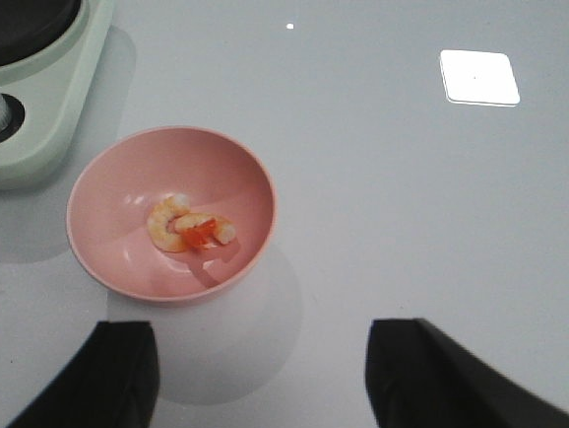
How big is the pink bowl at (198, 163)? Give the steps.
Actual span ≈ 13.1 cm
Edges: (67, 215), (275, 215)
Apparent span = 275 - 67 = 208 px
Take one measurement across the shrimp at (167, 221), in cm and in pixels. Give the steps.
Actual span ≈ 4.1 cm
Edges: (166, 250), (169, 196)
Apparent span = sqrt((169 - 166)^2 + (250 - 196)^2) = 54 px
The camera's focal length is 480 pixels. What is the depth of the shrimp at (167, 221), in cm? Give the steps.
Distance = focal length * actual span / apparent span = 480 * 4.1 / 54 = 36.4 cm
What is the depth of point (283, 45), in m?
0.48
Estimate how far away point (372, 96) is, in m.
0.45
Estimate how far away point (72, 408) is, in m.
0.08
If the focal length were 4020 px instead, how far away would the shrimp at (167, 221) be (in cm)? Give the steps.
Distance = focal length * actual span / apparent span = 4020 * 4.1 / 54 = 305.2 cm
